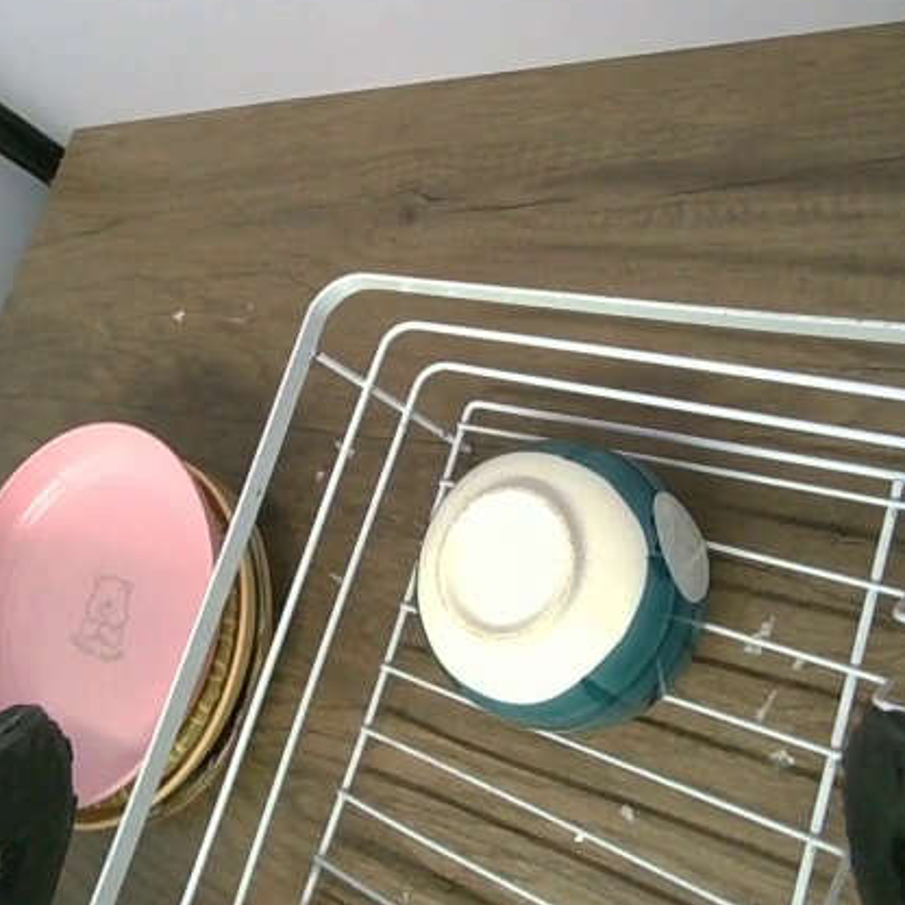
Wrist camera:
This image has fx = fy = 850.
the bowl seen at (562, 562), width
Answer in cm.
10.7
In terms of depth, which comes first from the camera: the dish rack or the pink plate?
dish rack
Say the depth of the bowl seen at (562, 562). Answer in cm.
29.6
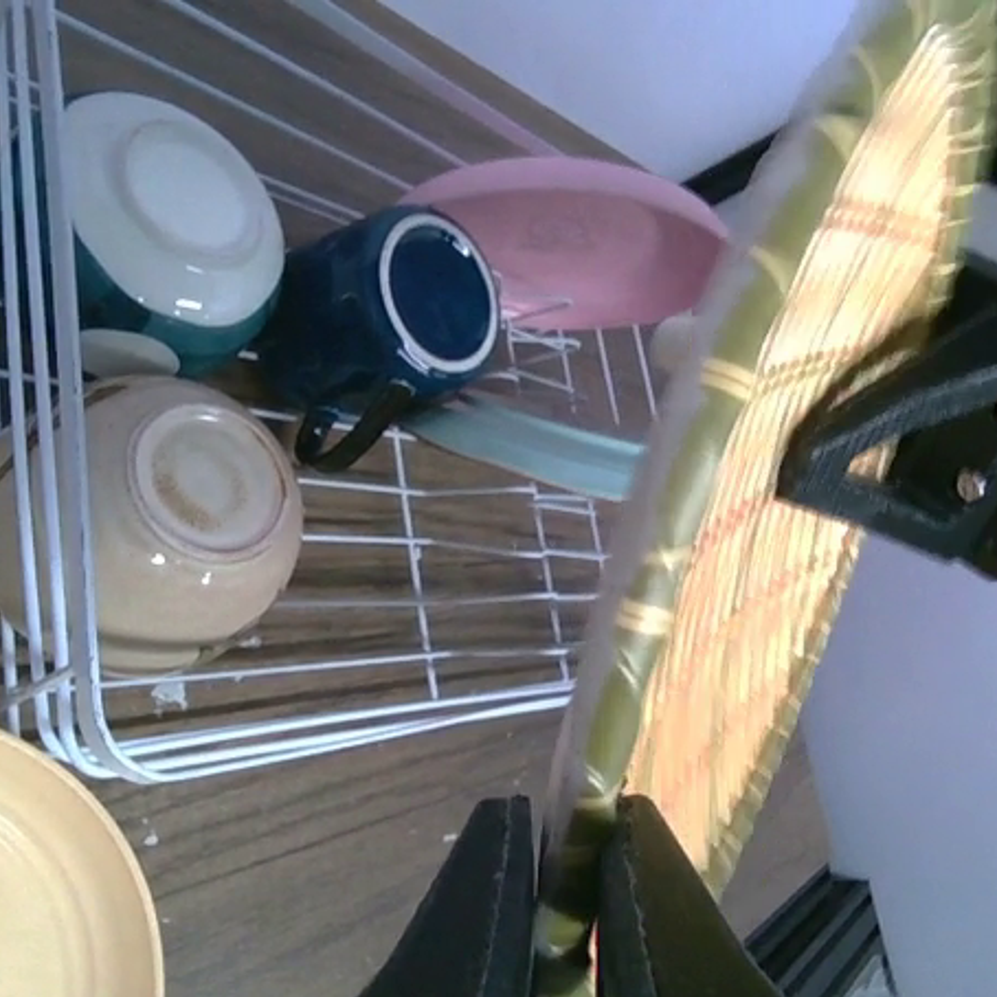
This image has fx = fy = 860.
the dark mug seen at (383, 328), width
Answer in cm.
8.2
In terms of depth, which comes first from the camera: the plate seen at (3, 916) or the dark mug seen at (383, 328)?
plate
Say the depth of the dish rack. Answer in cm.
47.5
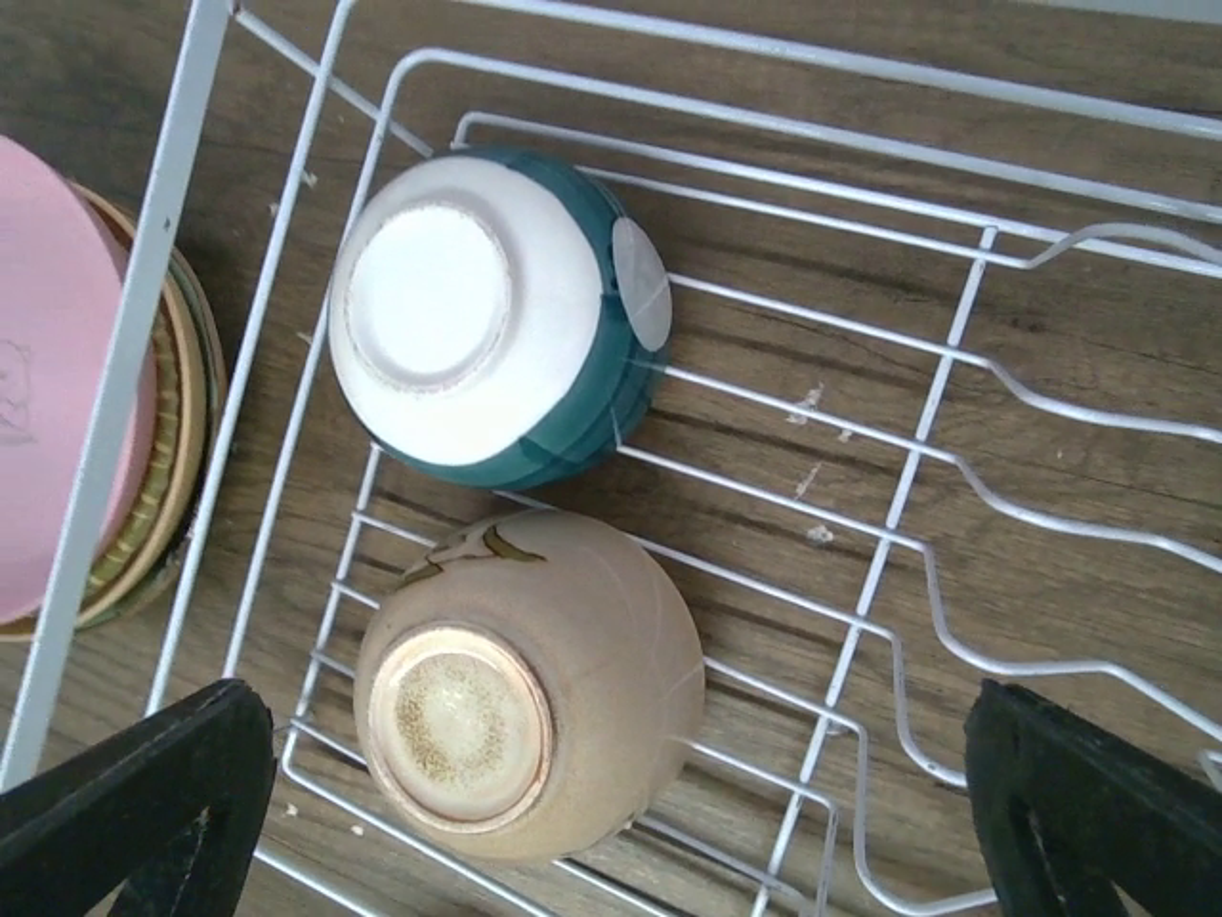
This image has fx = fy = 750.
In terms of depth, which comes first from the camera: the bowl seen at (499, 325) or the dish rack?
bowl
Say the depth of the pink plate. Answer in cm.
29.8
